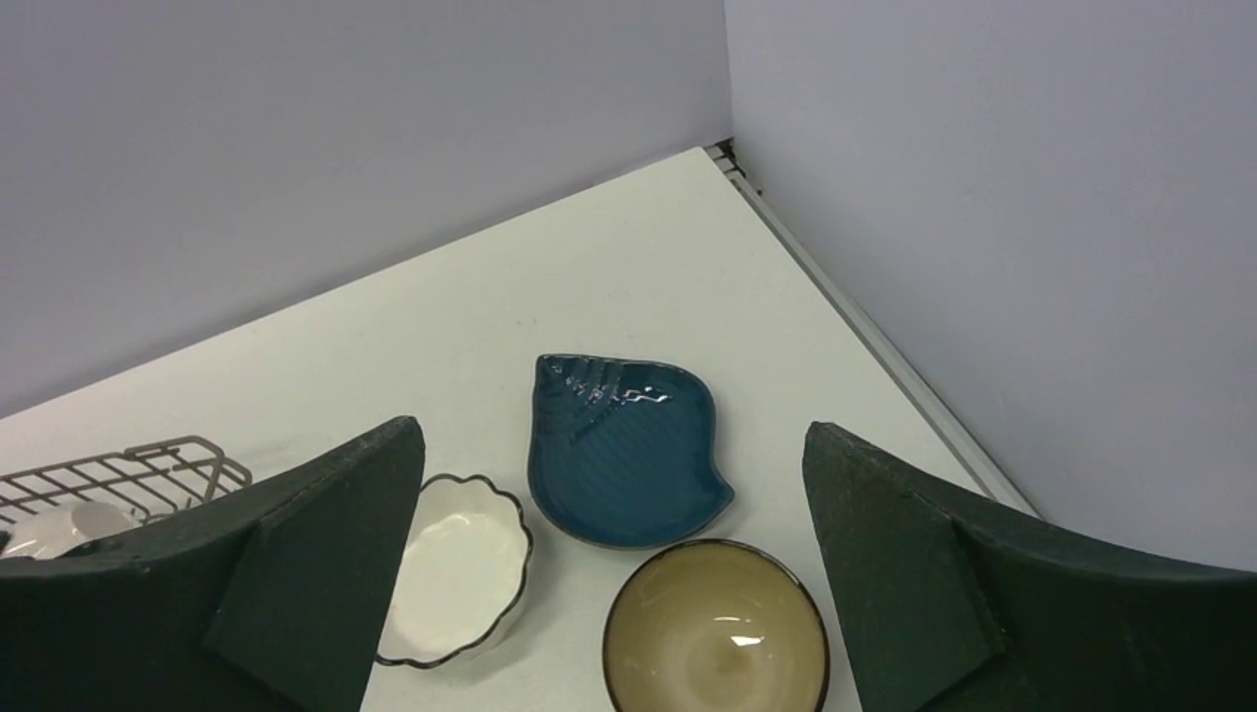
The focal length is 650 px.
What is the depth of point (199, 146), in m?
0.596
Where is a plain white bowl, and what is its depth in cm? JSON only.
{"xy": [455, 607], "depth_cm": 47.4}
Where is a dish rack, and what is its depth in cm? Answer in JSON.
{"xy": [159, 478], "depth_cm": 61.6}
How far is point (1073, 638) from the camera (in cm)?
6.1
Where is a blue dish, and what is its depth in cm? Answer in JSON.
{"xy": [630, 488], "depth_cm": 49.7}
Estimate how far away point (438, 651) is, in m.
0.456
